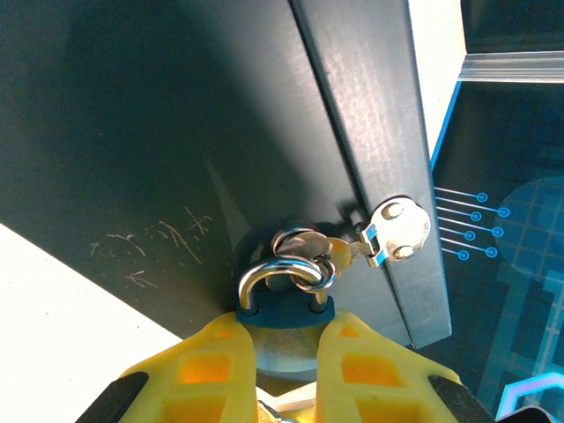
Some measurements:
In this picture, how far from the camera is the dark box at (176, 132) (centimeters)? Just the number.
5.8
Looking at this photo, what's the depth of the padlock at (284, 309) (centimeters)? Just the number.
8.3
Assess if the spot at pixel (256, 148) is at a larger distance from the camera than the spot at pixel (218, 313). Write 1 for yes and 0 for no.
0
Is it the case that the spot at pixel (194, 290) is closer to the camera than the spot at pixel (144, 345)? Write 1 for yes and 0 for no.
1
